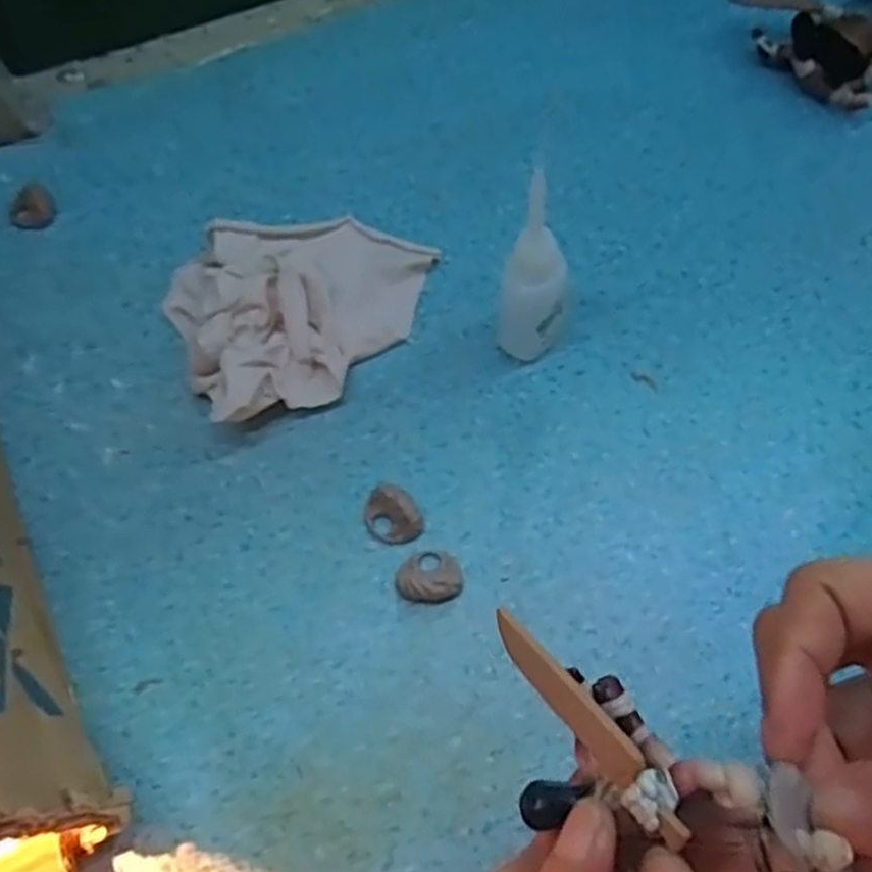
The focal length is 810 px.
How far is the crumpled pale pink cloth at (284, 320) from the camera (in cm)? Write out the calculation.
Edges: (163, 308), (417, 308)
Physical span ≈ 10.4 cm
Span in pixels = 417 - 163 = 254 px
Depth = focal length × physical span / span in pixels = 810 × 10.4 / 254 = 33.2 cm
